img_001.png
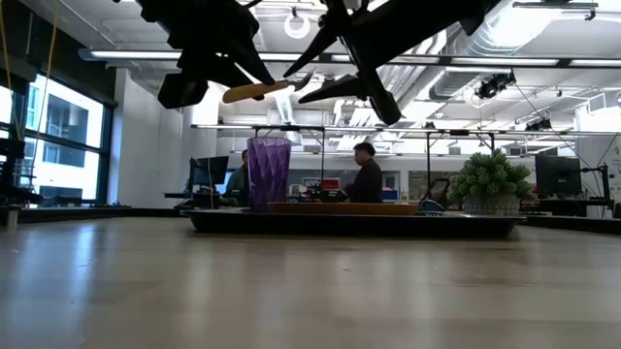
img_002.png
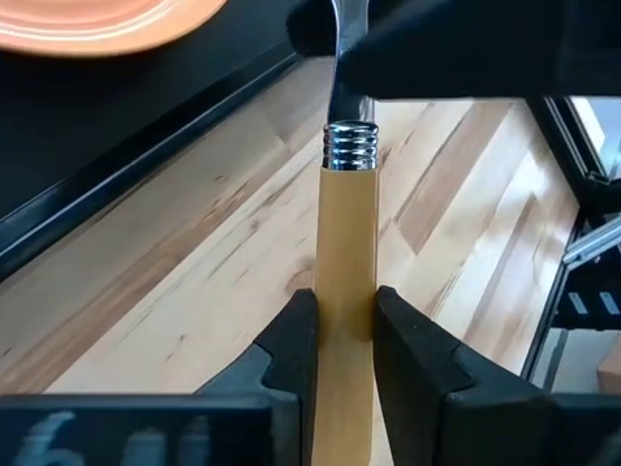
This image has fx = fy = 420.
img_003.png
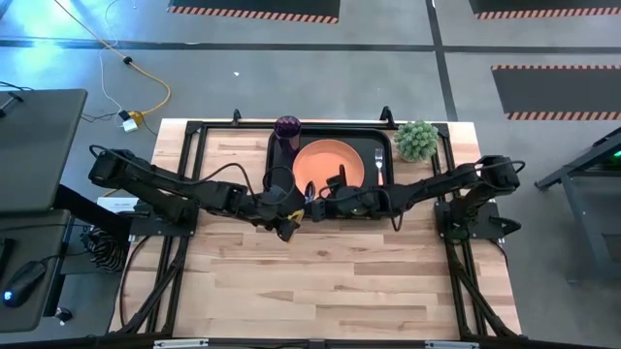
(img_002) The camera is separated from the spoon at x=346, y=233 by 9.5 cm.
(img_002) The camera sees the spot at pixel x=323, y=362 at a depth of 9.9 cm.
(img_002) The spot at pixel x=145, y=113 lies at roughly 23.4 cm from the camera.
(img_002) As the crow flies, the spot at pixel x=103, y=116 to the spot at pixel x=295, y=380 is 20.9 cm.
